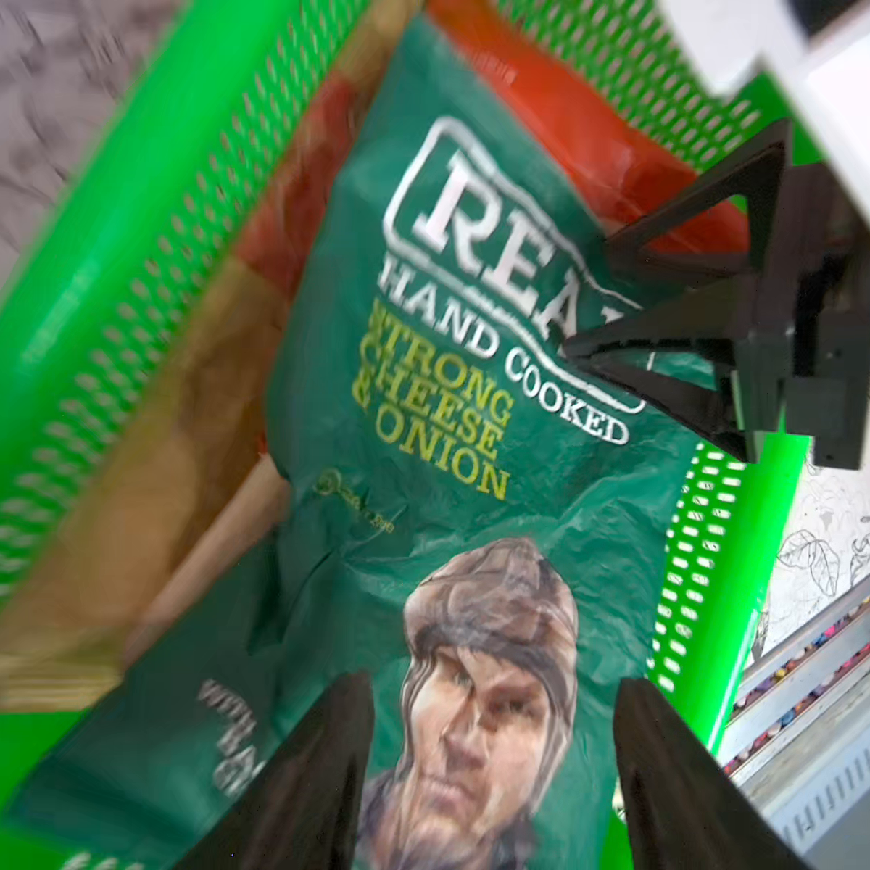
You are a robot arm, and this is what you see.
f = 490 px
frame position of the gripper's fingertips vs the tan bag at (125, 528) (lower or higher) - lower
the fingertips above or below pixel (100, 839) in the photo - above
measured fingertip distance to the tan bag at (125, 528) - 144mm
